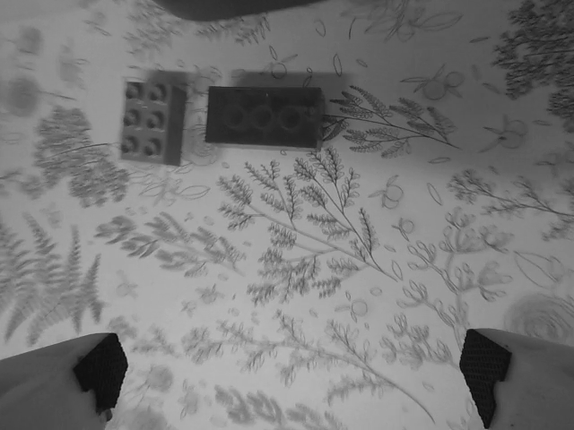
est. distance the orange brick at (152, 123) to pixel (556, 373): 0.21 meters
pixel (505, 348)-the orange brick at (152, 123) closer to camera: pixel (505, 348)
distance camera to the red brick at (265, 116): 0.19 meters
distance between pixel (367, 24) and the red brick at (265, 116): 0.08 meters
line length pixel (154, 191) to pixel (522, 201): 0.22 meters
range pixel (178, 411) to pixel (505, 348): 0.23 meters
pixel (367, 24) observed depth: 0.20 meters
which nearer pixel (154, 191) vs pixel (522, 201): pixel (522, 201)
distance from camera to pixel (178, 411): 0.24 meters
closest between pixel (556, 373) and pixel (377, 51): pixel (556, 373)
